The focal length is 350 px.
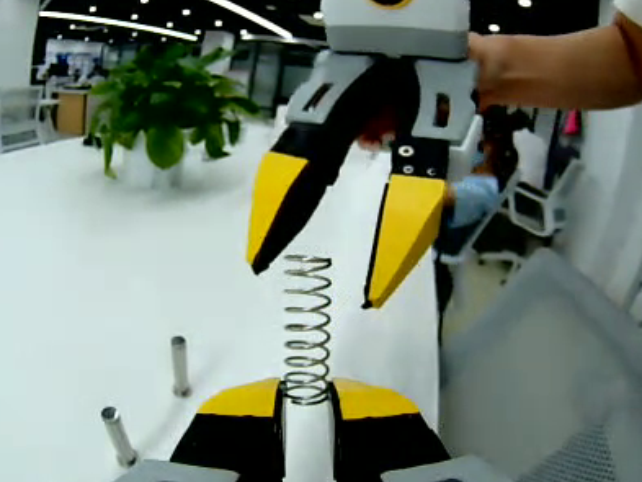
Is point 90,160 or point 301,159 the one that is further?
point 90,160

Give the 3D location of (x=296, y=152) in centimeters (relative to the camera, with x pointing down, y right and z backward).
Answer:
(-3.7, -1.0, -14.4)

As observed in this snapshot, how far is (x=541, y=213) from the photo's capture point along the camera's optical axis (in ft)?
6.973

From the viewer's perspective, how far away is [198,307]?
0.363m

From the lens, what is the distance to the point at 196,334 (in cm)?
32.3

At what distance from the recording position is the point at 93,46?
4.474 metres

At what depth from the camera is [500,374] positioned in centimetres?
28.0

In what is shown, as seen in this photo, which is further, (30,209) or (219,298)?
(30,209)

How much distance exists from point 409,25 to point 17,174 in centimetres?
89.8

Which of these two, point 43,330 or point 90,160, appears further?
point 90,160

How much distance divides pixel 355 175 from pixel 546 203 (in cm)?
176.2

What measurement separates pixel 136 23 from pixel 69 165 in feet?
19.628

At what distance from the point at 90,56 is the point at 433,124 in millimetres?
6815

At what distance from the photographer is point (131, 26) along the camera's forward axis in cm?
465.5

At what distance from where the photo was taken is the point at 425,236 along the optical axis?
0.389 ft

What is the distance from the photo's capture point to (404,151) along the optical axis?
132 mm

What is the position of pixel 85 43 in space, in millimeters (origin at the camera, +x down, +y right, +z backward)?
(-3461, -4154, -4347)
